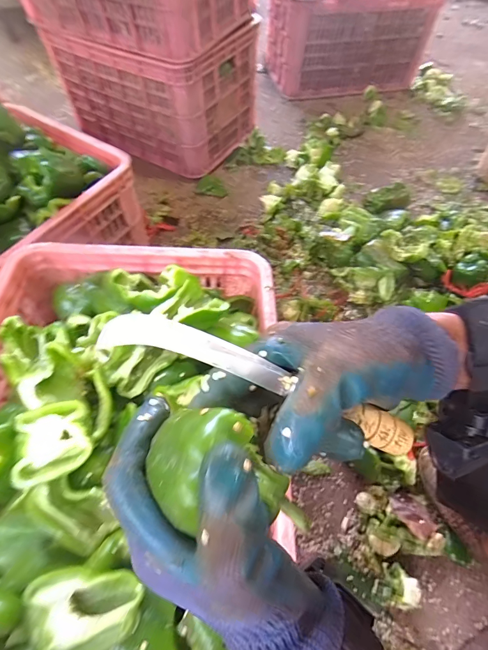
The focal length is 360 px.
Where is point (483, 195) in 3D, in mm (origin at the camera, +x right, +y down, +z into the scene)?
(695, -378, 1045)

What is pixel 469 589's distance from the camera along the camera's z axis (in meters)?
0.55

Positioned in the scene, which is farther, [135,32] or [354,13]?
[354,13]

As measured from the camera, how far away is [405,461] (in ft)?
2.00

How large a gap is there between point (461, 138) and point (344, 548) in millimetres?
1299

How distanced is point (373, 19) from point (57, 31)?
0.93m

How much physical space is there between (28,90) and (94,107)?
0.50 metres

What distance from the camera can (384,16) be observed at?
1.14m

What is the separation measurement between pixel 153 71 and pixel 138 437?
0.93 metres

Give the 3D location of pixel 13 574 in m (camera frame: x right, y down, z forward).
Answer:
(-0.190, 0.206, 0.297)

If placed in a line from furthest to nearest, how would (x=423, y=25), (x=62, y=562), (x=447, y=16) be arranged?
(x=447, y=16), (x=423, y=25), (x=62, y=562)

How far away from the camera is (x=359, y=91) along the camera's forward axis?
130.1 cm

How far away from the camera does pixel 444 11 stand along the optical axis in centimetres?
166.5

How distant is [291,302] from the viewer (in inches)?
29.68

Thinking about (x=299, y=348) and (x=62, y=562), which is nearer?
(x=299, y=348)

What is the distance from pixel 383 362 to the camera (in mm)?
200

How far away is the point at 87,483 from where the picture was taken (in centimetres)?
33.0

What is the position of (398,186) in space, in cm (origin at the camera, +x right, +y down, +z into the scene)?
(40.5, -36.3, 93.9)

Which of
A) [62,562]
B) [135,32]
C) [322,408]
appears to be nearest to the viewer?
[322,408]

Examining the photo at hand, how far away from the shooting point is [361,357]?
7.63 inches

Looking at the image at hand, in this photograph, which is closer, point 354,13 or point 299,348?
point 299,348

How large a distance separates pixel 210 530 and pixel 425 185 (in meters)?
1.16

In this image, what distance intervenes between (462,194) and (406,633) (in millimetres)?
1050
